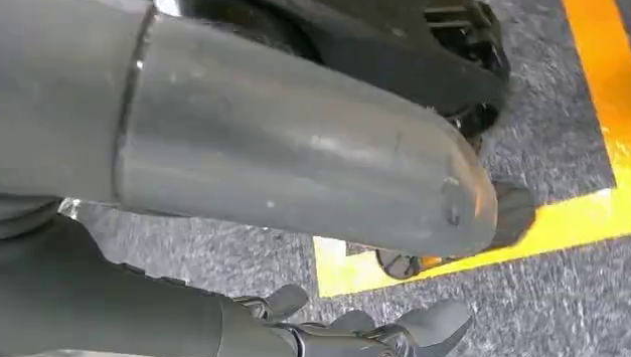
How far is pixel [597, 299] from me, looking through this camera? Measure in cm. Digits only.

51.1

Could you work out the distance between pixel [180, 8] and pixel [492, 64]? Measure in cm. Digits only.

18.1

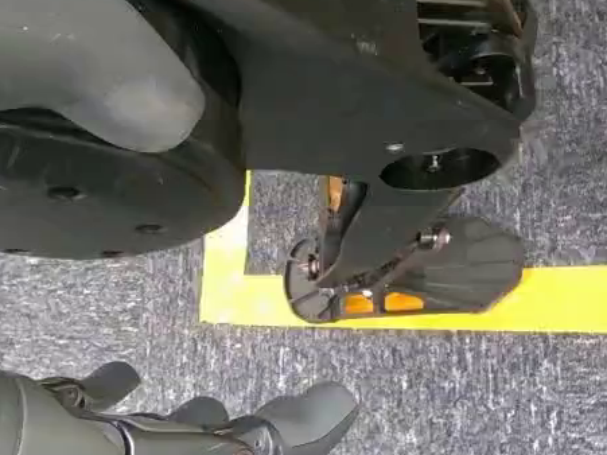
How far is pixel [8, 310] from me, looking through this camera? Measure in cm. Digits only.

88.4

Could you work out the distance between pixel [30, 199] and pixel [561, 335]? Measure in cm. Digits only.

55.0

